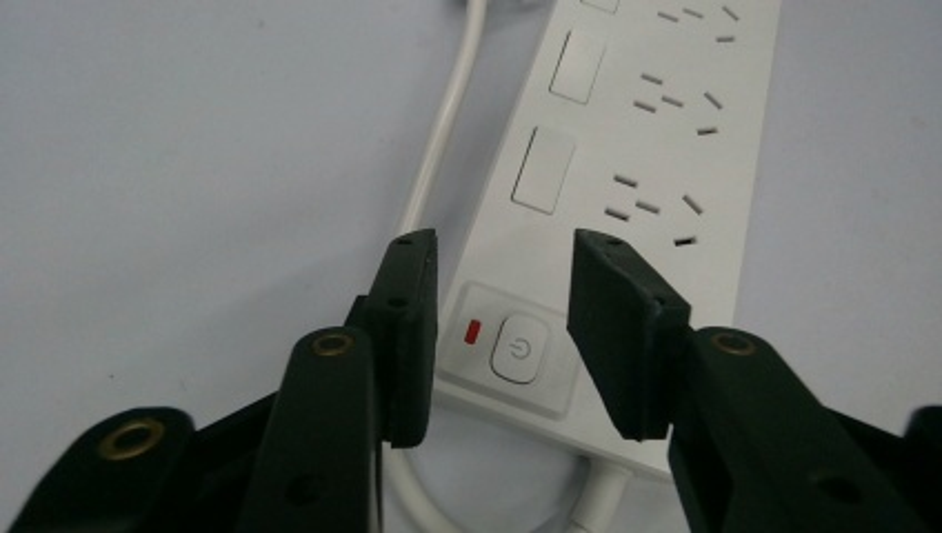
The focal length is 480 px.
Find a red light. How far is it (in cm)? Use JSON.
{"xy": [472, 332], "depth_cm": 13.3}
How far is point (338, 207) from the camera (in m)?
0.170
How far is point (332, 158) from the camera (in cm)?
17.6
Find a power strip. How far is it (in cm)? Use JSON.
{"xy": [625, 161], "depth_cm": 15.7}
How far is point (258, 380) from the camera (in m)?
0.149
